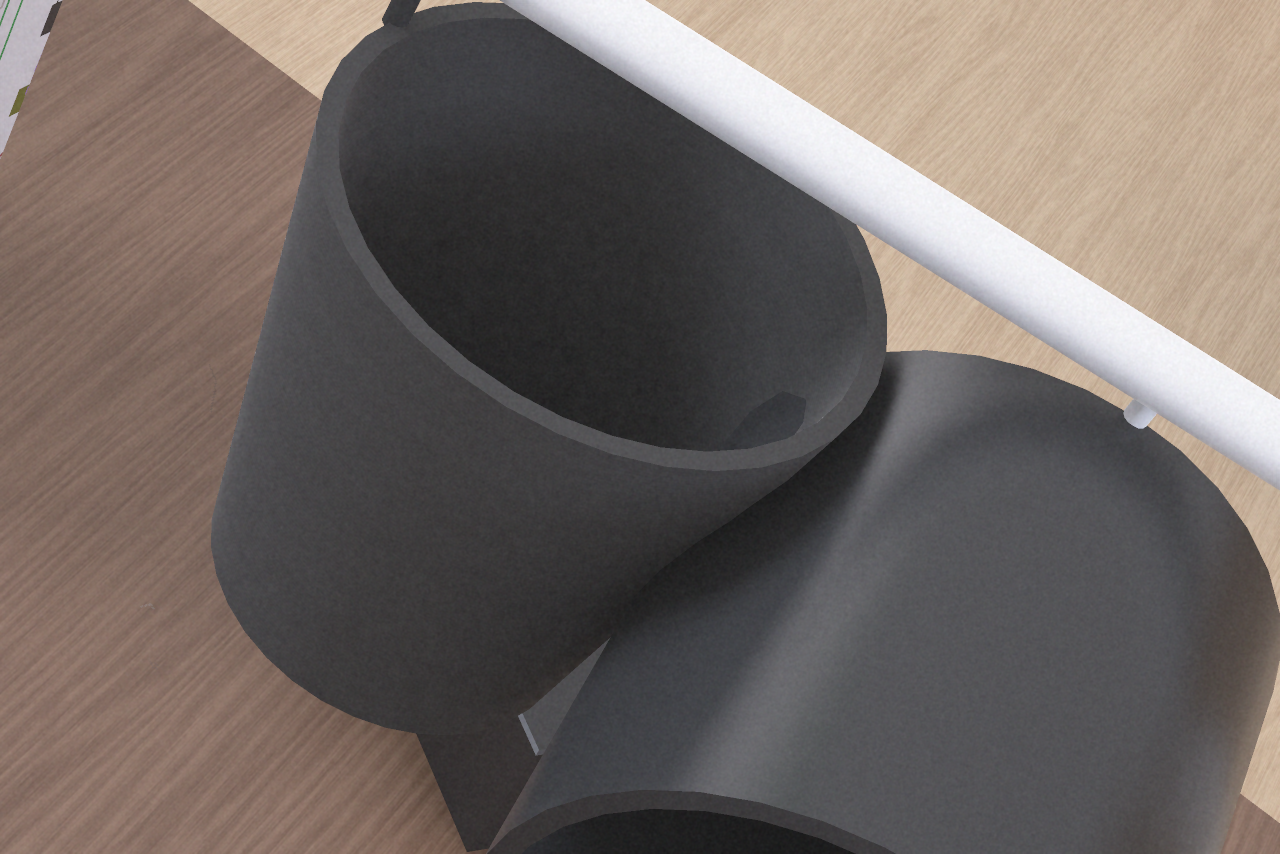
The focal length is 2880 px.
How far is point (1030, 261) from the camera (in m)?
0.37
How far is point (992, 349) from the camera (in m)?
2.13
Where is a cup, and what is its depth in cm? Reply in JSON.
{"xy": [567, 293], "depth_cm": 42.0}
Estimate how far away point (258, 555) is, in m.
0.39
